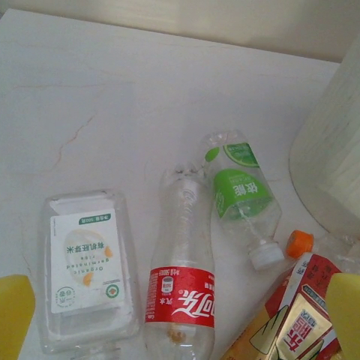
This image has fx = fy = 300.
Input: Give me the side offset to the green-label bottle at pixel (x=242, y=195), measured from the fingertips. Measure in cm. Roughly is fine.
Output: Right 7 centimeters.
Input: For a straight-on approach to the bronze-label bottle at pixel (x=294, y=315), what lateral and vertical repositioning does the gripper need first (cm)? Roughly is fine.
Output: Right 10 centimeters; down 14 centimeters.
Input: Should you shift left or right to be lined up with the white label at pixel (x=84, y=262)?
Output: Left.
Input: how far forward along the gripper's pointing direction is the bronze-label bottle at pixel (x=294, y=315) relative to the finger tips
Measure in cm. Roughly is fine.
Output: 10 centimeters.
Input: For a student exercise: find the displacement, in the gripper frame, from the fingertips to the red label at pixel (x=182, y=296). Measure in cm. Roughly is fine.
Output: Right 0 centimeters; down 12 centimeters; forward 11 centimeters.
